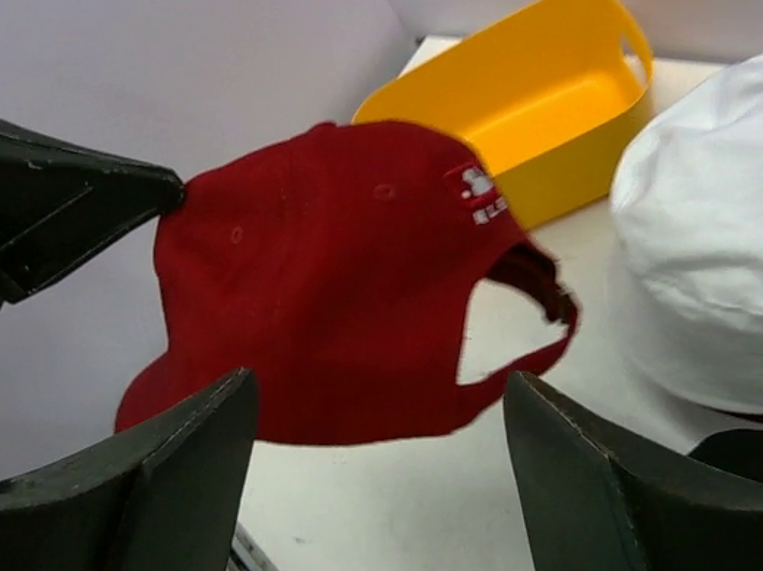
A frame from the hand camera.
### For this frame, decide whether the end effector is aligned with the red fabric baseball cap to within 0.7 inches.
A) Yes
B) No
B)

### Measured only along the gripper's pointing direction, how far away from the fingertips is the red fabric baseball cap? Round it.
3 inches.

### whats the distance to the white hat from the gripper fingers
A) 24 inches
B) 15 inches
C) 39 inches
D) 9 inches
D)

